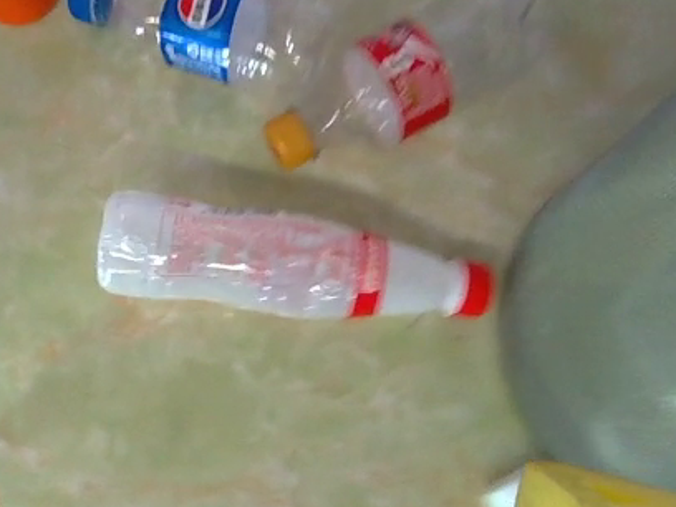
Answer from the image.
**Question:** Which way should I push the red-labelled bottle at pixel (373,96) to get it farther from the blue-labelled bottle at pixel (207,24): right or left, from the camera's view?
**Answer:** right

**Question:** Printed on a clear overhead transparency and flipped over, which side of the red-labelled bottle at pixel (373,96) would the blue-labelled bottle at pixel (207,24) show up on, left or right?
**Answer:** right

